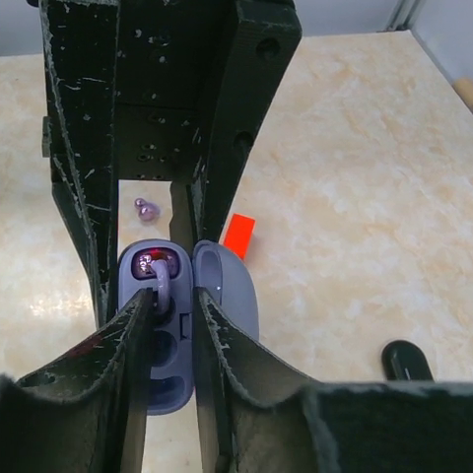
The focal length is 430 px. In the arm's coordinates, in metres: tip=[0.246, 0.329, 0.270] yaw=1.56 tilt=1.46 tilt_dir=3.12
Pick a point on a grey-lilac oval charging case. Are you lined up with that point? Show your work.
Grey-lilac oval charging case: at (171, 373)
Where the gripper would land if it went straight down: (170, 300)
Gap right in the image ≈ 0.001 m
Gap up in the image ≈ -0.022 m
Image right, in the arm's axes = (cos(yaw), sin(yaw)) = (cos(1.56), sin(1.56)) = (0.011, 1.000)
Image up, in the arm's axes = (-sin(yaw), cos(yaw)) = (-1.000, 0.011)
Move = gap right * image right + gap up * image up = 0.001 * (0.011, 1.000) + (-0.022) * (-1.000, 0.011) = (0.022, 0.001) m
Target = tip + move = (0.246, 0.329) + (0.022, 0.001) = (0.268, 0.330) m
Distance to move = sqrt(0.022^2 + 0.001^2) = 0.022 m
Lined up (within 0.02 m)? 0.022 >= 0.02, so no
